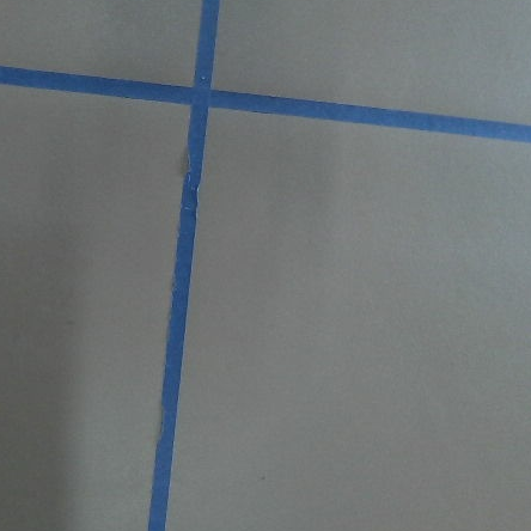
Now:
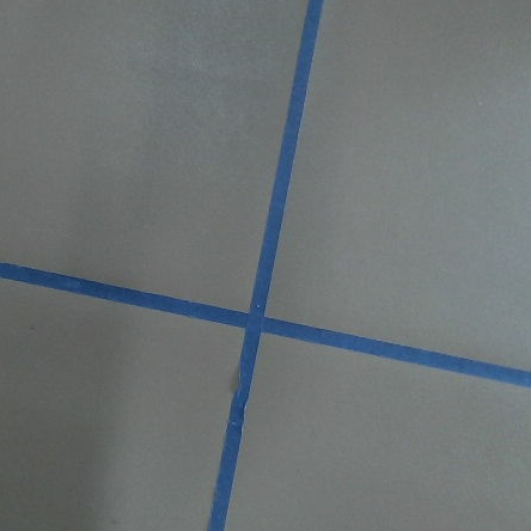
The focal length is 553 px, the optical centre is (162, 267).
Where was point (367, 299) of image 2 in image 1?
[324, 59]
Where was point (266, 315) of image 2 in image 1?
[212, 87]
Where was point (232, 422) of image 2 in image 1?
[185, 208]
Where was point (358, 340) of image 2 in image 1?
[316, 105]
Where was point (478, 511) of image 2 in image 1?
[454, 274]
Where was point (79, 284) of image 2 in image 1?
out of view
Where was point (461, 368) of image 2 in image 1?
[430, 126]
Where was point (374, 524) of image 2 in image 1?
[345, 298]
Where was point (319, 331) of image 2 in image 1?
[273, 100]
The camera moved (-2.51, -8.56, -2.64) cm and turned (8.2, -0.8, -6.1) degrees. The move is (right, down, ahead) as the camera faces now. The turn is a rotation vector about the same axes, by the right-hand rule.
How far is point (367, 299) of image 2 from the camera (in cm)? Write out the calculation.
In image 1: (324, 59)
Lens distortion: small
Without the rotation = (324, 59) rotated by (-8.2, 0.8, 6.1) degrees = (342, 162)
Disparity in y = 162 - 299 = -137 px
Pixels from centre = 162 - 267 = -105 px
Depth = (focal length * move down - pixels from centre * move ahead) / disparity = (553 * (-8.56) - (-105) * (-2.64)) / (-137) = (-4733.68 - 277.2) / (-137) = -5010.88 / (-137) = 36.6 cm
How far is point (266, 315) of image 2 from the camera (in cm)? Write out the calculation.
In image 1: (212, 87)
Lens distortion: small
Without the rotation = (212, 87) rotated by (-8.2, 0.8, 6.1) degrees = (232, 177)
Disparity in y = 177 - 315 = -138 px
Pixels from centre = 177 - 267 = -90 px
Depth = (focal length * move down - pixels from centre * move ahead) / disparity = (553 * (-8.56) - (-90) * (-2.64)) / (-138) = (-4733.68 - 237.6) / (-138) = -4971.28 / (-138) = 36.0 cm
